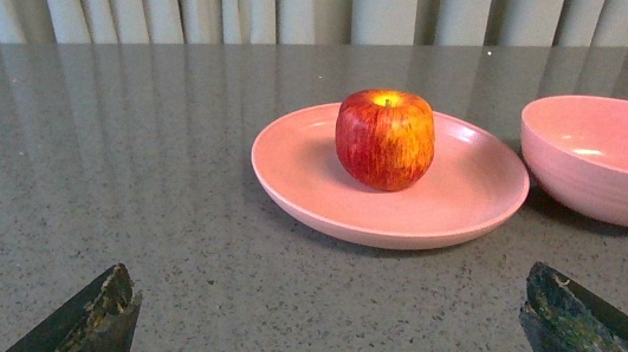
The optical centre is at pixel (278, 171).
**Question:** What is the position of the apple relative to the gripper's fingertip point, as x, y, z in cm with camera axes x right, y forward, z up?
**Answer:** 6.0, 20.3, 5.0

